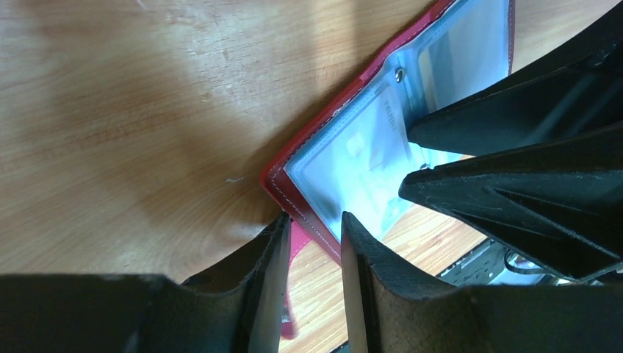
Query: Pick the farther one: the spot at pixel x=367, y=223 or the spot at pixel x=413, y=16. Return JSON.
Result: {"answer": "spot at pixel x=367, y=223"}
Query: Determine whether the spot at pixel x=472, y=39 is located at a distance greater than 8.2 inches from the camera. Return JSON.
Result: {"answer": false}
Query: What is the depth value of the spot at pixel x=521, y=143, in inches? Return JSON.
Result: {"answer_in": 5.9}
